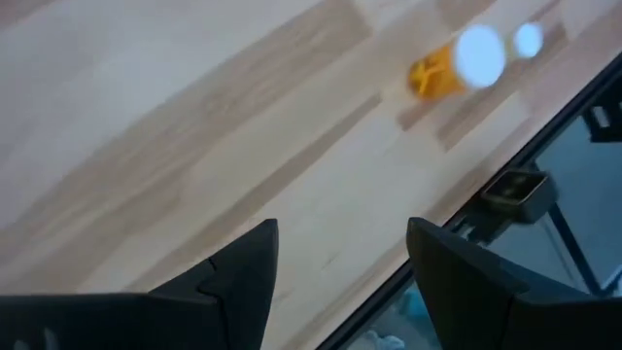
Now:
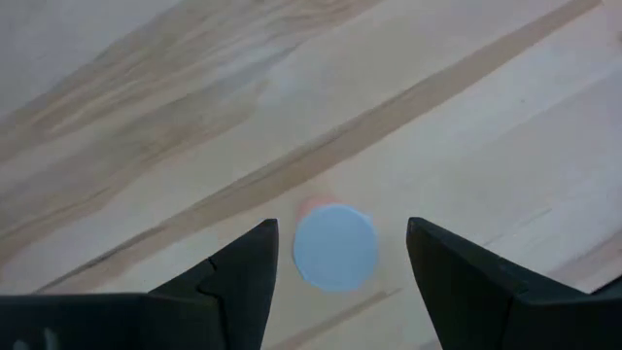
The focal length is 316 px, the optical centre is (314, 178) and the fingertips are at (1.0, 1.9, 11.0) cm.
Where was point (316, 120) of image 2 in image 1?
[225, 195]
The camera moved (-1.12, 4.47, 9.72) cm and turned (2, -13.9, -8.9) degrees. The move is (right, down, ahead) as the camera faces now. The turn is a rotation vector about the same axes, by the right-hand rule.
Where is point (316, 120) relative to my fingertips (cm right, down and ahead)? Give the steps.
Same point in image 1: (225, 195)
Lens distortion: small
With the camera's turn undone = (225, 195) rotated by (-2, 13.9, 8.9) degrees = (301, 198)
Disparity in y = 198 - 120 = 78 px
Pixels from centre = 198 - 178 = 20 px
Depth = (focal length * move down - pixels from centre * move ahead) / disparity = (316 * 4.47 - 20 * 9.72) / 78 = (1412.52 - 194.4) / 78 = 1218.12 / 78 = 15.6 cm
Right of the camera = (x - centre x) * depth / focal length = (316 - 314) * 15.6 / 316 = 0.1 cm
Down from the camera = (y - centre y) * depth / focal length = (120 - 178) * 15.6 / 316 = -2.9 cm
From the fingertips = (right, down, depth) - fingertips = (0.1, -2.9, 15.6) - (1.0, 1.9, 11.0) = (-0.9, -4.8, 4.6) cm
Between the fingers? no
